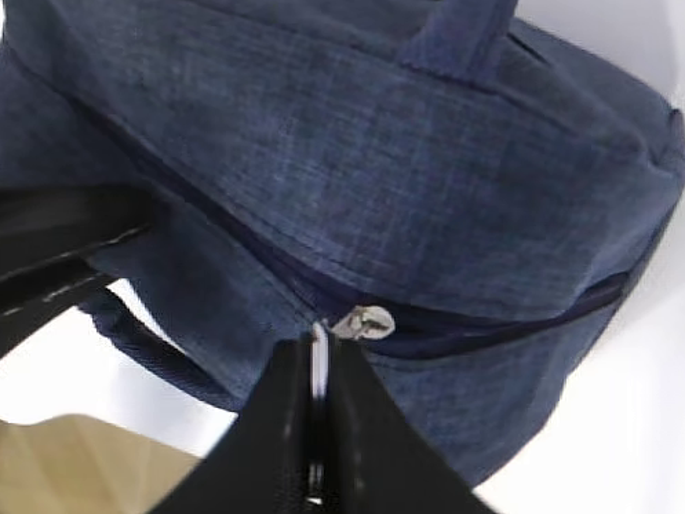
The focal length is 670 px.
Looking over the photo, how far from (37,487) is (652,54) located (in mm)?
1638

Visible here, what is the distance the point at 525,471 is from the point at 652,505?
5.9 centimetres

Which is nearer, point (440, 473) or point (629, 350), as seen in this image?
point (440, 473)

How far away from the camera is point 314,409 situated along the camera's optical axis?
10.6cm

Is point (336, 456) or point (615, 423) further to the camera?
point (615, 423)

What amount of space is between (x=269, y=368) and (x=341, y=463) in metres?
0.025

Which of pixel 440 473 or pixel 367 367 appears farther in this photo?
pixel 367 367

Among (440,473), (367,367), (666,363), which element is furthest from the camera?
(666,363)

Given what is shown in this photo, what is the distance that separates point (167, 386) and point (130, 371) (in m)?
0.028

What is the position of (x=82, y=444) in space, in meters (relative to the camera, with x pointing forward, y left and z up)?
(1.506, 0.581, -0.418)

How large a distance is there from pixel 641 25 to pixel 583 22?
2.4cm

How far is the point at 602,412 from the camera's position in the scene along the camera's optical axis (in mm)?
341

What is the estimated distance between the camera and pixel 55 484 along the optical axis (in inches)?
60.69

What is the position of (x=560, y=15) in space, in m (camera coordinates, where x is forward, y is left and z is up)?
(0.307, -0.097, 0.108)

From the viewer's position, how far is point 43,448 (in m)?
1.544

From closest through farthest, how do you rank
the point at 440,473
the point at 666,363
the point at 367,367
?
the point at 440,473 < the point at 367,367 < the point at 666,363

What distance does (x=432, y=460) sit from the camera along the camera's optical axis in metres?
0.080

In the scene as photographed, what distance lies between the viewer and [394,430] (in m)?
0.088

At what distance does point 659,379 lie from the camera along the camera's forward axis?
330 mm

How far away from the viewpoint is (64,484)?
1.534 meters

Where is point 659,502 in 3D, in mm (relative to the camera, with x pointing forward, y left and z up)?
(336, -152, -118)

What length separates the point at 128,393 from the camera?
17.01 inches

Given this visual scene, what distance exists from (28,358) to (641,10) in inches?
16.42
